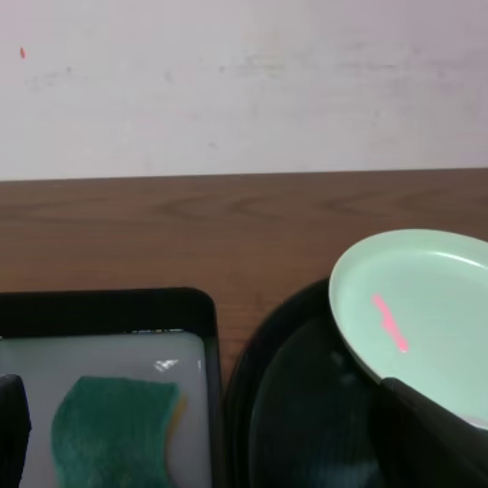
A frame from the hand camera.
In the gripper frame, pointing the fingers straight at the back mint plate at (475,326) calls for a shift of 20 cm to the right and 12 cm down.
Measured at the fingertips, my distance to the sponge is 16 cm.
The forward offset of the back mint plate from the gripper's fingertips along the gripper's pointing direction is 19 cm.
